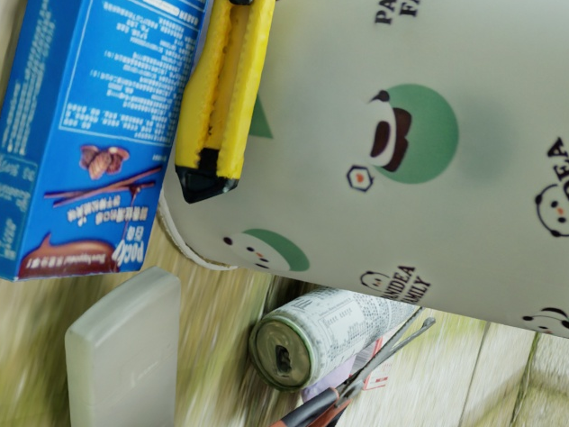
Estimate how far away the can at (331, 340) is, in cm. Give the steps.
Edges: (271, 386), (402, 302)
Physical span: about 11.6 cm
Span in the image = sqrt((402 - 271)^2 + (386 - 302)^2) = 156 px
Focal length: about 830 px
Distance from the camera = focal length * physical span / span in the image = 830 * 11.6 / 156 = 61.7 cm
